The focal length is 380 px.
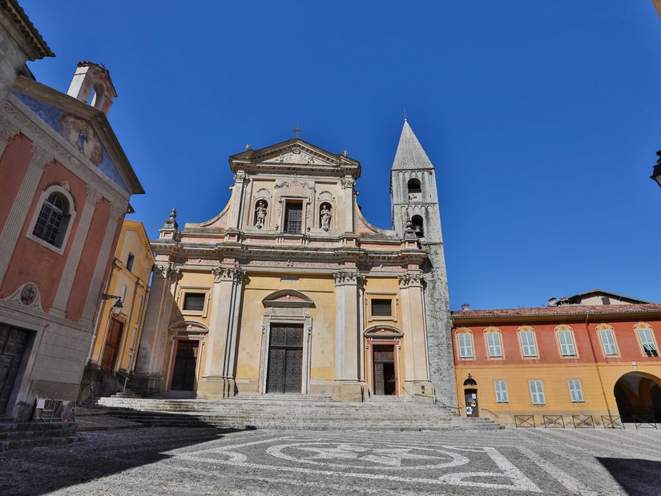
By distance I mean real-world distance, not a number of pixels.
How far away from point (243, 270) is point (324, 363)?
6107 millimetres

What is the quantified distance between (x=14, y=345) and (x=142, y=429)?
4.23 meters

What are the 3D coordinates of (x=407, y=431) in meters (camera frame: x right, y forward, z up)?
(2.44, 12.11, -5.82)

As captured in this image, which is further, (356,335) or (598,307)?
(598,307)

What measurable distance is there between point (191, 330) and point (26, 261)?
10620mm

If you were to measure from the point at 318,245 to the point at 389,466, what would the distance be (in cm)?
1544

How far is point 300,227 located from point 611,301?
1050 inches

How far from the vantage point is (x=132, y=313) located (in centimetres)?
1958

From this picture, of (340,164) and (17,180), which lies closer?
(17,180)

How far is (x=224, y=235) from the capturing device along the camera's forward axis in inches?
789

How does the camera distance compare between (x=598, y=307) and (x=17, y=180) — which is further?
(x=598, y=307)

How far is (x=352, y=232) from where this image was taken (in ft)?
67.6

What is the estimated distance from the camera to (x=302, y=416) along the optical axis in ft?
43.7

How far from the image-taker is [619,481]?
4814mm

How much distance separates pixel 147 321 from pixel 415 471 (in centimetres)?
1610

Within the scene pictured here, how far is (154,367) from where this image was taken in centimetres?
1733

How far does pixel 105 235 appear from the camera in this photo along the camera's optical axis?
10.7 metres

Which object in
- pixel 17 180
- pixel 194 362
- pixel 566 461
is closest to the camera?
pixel 566 461

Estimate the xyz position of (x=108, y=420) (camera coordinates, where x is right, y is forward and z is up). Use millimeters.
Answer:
(-6534, 11143, -5064)

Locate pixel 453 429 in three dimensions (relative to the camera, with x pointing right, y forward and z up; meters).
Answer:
(4.10, 12.79, -6.08)

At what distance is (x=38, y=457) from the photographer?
211 inches

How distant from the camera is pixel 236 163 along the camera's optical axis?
21650 millimetres

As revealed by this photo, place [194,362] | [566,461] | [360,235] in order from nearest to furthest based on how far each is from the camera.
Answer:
[566,461] < [194,362] < [360,235]
